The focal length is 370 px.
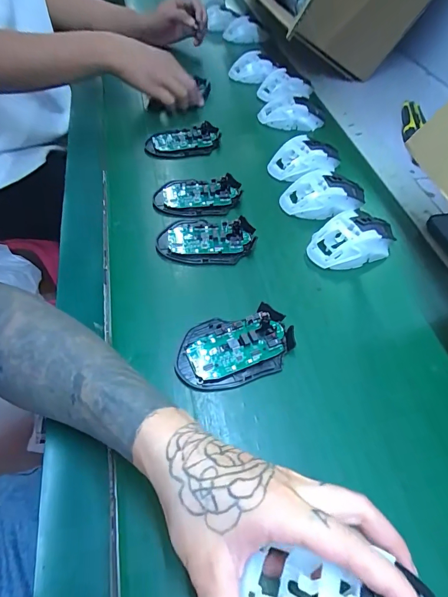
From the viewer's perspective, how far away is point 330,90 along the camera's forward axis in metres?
0.729

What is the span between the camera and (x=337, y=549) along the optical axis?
185 mm

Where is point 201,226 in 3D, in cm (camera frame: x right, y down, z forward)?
(-2.9, -9.0, 46.2)

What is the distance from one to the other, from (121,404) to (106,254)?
23.9cm

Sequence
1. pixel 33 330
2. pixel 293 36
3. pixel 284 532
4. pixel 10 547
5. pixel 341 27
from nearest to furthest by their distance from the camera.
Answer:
1. pixel 284 532
2. pixel 33 330
3. pixel 10 547
4. pixel 293 36
5. pixel 341 27

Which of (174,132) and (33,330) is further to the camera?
(174,132)

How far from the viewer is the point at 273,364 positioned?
0.356m

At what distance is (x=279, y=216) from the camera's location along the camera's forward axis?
494 mm

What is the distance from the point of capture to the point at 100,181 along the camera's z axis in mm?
529

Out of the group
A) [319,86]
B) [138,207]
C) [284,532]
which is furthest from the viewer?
[319,86]

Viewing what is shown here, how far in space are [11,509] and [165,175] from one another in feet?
1.508

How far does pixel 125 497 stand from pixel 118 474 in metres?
0.018

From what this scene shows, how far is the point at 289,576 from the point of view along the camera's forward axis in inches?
7.94

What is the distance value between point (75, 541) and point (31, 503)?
18.5cm

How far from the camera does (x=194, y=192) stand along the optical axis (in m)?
0.502

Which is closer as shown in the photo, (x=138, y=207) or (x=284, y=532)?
(x=284, y=532)

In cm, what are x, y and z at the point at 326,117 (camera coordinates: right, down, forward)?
(18.6, -32.7, 66.4)

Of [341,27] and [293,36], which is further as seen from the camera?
[341,27]

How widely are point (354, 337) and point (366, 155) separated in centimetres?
36.0

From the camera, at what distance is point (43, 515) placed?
10.66 inches

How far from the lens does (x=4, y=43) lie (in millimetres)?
571

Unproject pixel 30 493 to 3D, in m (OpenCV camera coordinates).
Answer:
(-0.222, 0.223, 0.421)

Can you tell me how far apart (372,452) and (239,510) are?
17.9cm
